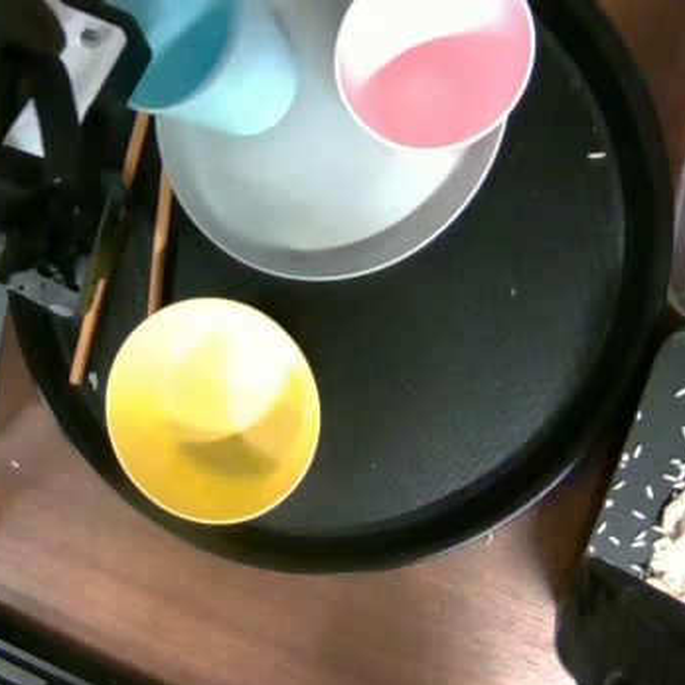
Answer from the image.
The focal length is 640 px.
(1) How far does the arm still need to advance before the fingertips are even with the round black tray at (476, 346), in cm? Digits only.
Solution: 24.5
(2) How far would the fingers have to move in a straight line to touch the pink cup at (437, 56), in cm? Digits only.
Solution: 25.3
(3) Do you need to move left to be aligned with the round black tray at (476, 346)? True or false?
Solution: false
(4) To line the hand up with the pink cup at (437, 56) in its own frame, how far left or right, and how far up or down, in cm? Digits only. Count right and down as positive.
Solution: [7.7, -7.4]
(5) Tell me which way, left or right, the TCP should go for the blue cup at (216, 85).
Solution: left
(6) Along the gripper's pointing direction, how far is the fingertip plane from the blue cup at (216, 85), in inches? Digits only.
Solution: 9.1
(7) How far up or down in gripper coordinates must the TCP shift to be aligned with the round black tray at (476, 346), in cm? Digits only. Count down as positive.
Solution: 6.9
